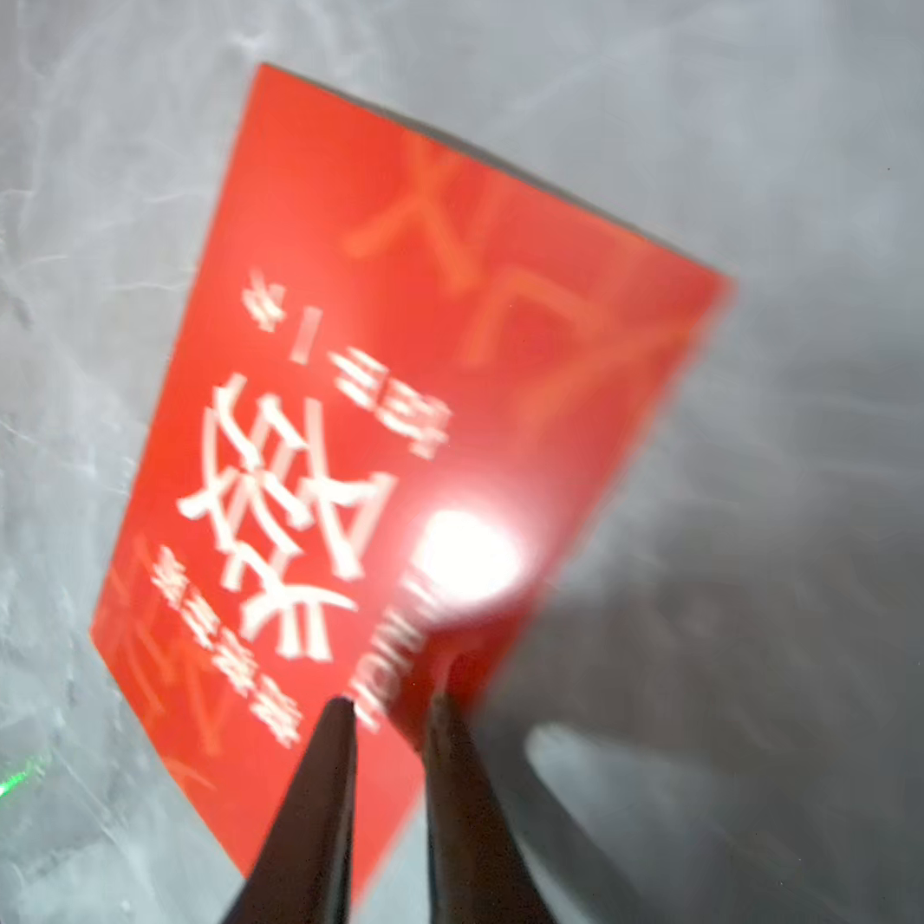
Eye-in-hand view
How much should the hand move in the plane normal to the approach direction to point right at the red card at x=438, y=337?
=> right by 7 millimeters, then up by 54 millimeters
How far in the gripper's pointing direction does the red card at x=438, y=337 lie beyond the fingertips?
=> 26 millimeters
